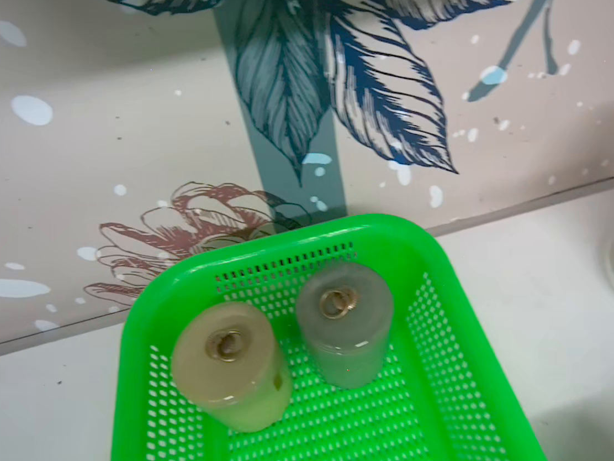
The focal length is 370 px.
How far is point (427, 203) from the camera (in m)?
0.47
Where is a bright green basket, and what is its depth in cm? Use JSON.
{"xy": [433, 436], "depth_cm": 32.0}
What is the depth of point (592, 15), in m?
0.36
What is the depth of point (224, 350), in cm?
27.4
